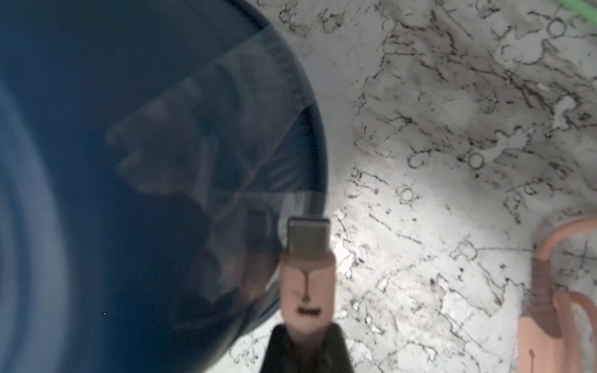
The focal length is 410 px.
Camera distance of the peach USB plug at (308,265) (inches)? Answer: 3 in
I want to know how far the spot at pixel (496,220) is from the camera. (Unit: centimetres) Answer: 14 cm
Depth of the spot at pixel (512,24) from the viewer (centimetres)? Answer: 13 cm
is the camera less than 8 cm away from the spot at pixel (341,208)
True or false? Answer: False
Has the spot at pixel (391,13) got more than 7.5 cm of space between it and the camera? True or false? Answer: True
